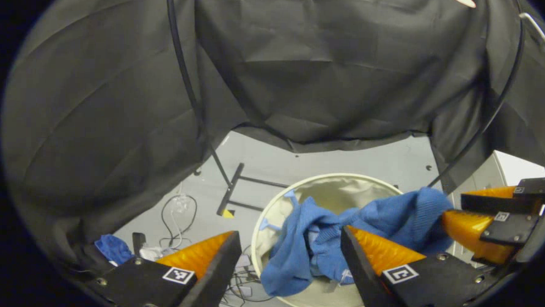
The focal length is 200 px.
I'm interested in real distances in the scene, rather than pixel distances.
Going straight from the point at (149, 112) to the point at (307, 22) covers 92 centimetres.
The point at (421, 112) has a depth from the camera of 95 centimetres.
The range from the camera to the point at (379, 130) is 113 centimetres.
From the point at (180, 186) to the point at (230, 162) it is 36 centimetres.
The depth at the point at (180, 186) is 109 centimetres.
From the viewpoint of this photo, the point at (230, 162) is 119 centimetres away.
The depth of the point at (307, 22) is 69 centimetres.
